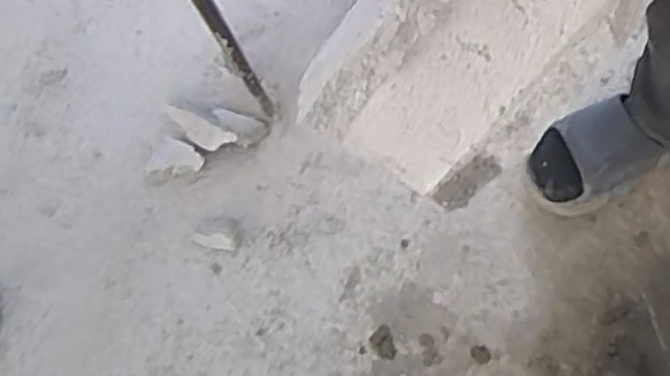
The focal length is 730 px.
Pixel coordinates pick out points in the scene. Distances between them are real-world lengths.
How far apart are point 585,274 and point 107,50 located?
68.8cm

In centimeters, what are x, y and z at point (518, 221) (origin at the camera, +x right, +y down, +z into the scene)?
(20.8, 3.8, 81.1)

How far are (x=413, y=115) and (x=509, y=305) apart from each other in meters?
0.41

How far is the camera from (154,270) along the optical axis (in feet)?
2.88

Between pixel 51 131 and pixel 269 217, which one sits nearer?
pixel 269 217

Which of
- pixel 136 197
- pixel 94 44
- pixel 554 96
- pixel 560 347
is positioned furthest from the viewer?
pixel 94 44

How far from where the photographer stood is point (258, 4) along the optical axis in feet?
3.25

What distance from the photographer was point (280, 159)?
2.963 ft

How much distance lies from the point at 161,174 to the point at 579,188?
487 mm

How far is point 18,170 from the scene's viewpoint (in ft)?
3.14

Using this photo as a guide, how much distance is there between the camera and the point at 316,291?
832 millimetres

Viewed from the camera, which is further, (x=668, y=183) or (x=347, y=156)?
(x=347, y=156)

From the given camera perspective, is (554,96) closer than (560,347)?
Yes

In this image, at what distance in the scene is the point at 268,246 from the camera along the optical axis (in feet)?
2.83

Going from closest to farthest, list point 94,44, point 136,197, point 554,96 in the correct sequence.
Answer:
point 554,96 < point 136,197 < point 94,44

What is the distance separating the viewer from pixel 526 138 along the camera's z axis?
423mm

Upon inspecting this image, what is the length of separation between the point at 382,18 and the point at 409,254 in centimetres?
47.6

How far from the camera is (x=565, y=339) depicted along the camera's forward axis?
2.463 feet

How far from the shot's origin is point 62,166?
95.4 cm

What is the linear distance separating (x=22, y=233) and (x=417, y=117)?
644mm

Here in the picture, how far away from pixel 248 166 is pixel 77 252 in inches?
8.49

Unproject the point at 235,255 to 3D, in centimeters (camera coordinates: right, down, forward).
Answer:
(-11.1, 7.7, 86.6)

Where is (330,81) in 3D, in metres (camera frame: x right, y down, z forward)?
(-0.001, -0.060, 0.415)
